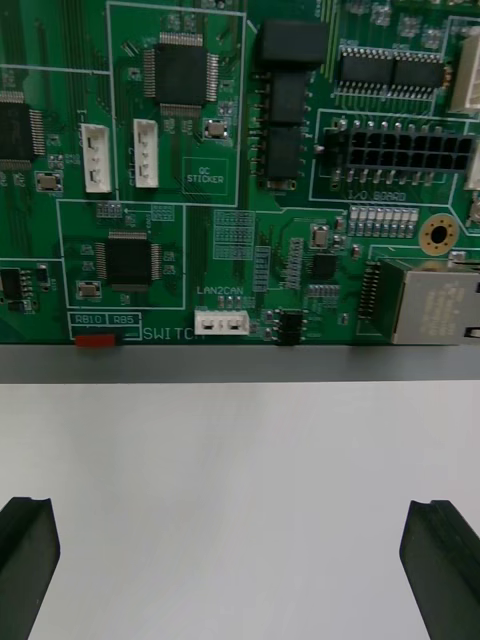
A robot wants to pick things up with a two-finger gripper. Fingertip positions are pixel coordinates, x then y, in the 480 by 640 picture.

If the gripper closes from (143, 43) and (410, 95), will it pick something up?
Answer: Yes

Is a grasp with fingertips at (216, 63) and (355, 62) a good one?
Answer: Yes

